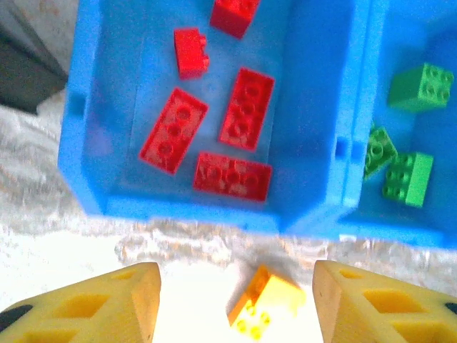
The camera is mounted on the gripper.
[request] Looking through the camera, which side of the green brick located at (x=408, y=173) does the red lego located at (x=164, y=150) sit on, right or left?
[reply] Left.
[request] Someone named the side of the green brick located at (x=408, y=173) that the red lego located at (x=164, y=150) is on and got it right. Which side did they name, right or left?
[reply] Left.
